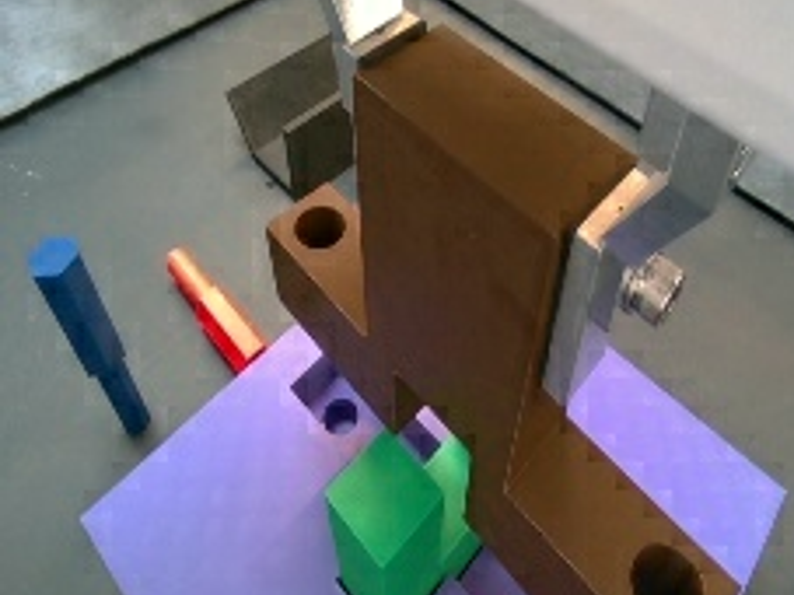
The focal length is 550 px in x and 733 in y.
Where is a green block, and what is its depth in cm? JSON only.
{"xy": [386, 512], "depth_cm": 18.7}
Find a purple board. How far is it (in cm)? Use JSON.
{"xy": [218, 544], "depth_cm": 23.5}
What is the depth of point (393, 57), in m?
0.14
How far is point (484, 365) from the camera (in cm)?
14.6
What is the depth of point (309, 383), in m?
0.29
